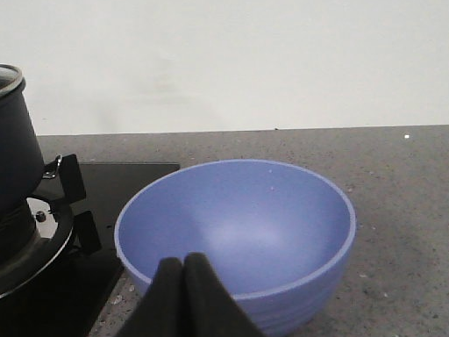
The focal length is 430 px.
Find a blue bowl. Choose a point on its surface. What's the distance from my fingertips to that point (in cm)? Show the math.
Where the fingertips would meet: at (187, 287), depth ≈ 11.7 cm
Blue bowl: at (272, 224), depth ≈ 34.1 cm
Ahead = object depth - fingertip depth = 34.1 - 11.7 = 22.4 cm
Right of the fingertips ≈ 6.9 cm
Down from the fingertips ≈ 1.1 cm
Distance = sqrt(ahead^2 + right^2 + down^2) = sqrt(22.4^2 + 6.9^2 + 1.1^2) = 23.5 cm
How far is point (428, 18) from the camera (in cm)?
47.0
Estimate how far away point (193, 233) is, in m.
0.334
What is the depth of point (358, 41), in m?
0.499
